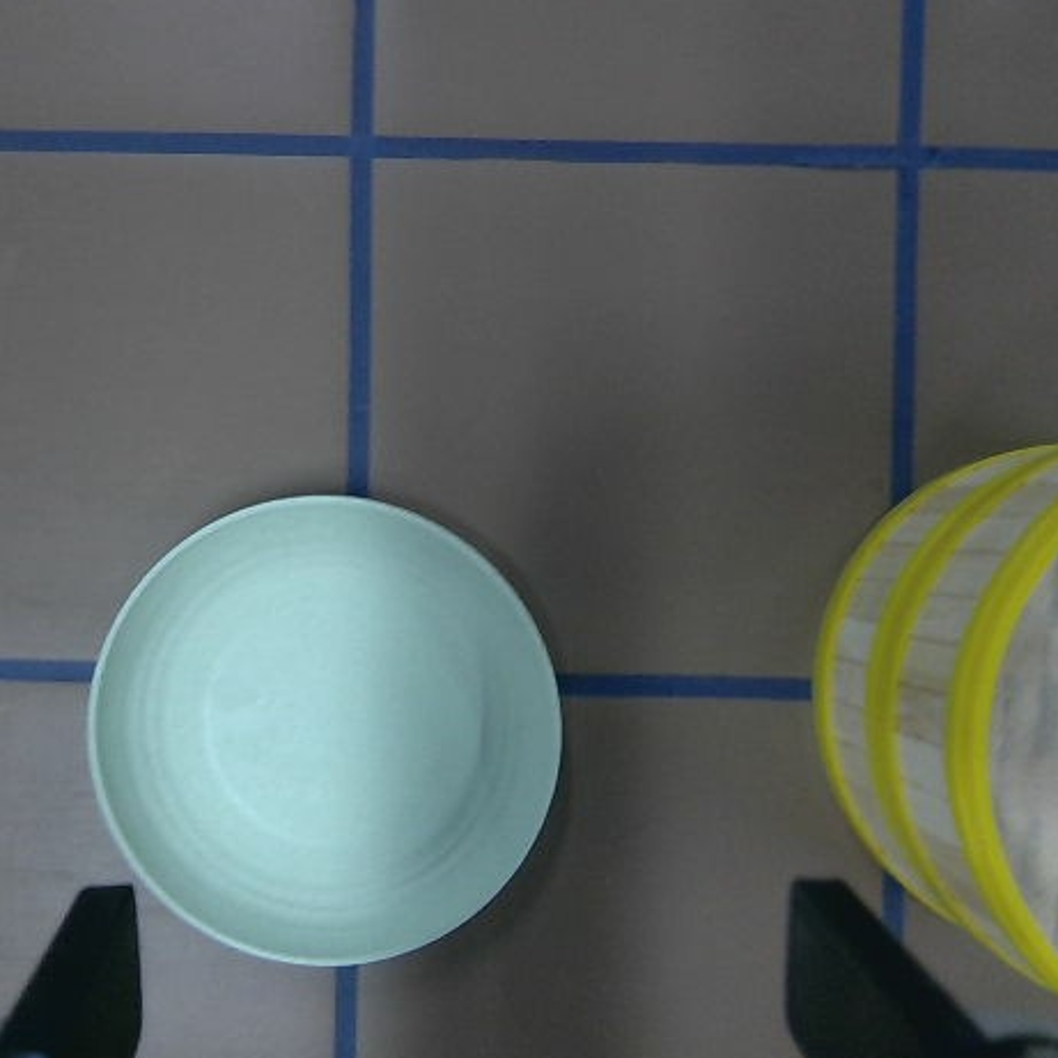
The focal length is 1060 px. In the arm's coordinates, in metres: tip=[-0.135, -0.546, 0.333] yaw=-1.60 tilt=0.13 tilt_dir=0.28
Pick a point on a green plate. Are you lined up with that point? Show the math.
Green plate: at (324, 728)
Spot straight below the gripper: (428, 660)
Error right in the picture ~ -0.049 m
Error up in the picture ~ -0.031 m
Picture right, in the arm's axes = (cos(yaw), sin(yaw)) = (cos(-1.60), sin(-1.60)) = (-0.029, -1.000)
Picture up, in the arm's axes = (-sin(yaw), cos(yaw)) = (1.000, -0.029)
Move = error right * picture right + error up * picture up = -0.049 * (-0.029, -1.000) + (-0.031) * (1.000, -0.029) = (-0.030, 0.050) m
New position = tip + move = (-0.135, -0.546) + (-0.030, 0.050) = (-0.165, -0.496) m
Distance to move = sqrt((-0.030)**2 + 0.050**2) = 0.058 m
Lined up (within 0.02 m)? 0.058 >= 0.02, so no
